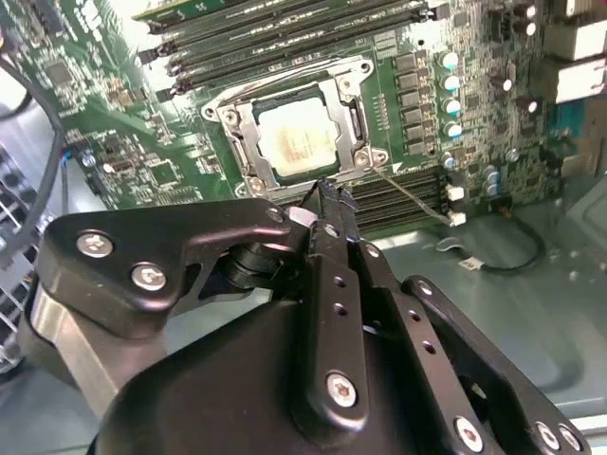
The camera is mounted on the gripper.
Compared to the spot at pixel (x=559, y=17), how much farther from the lens is the spot at pixel (x=92, y=161), in cm?
Answer:
5.3 cm
Compared to the spot at pixel (x=538, y=96), how much farther from the lens is the spot at pixel (x=31, y=161), in cm?
Answer:
4.7 cm
how far away is the spot at pixel (x=58, y=177) from the camera in this shot
Answer in cm.
Answer:
26.3 cm
How far do you reckon the spot at pixel (x=92, y=161) is from the spot at pixel (x=559, y=17), in cm?
Answer:
27.7 cm
How far away does the spot at pixel (x=95, y=165) sit from the point where this was shot, in cm?
Answer:
24.3 cm
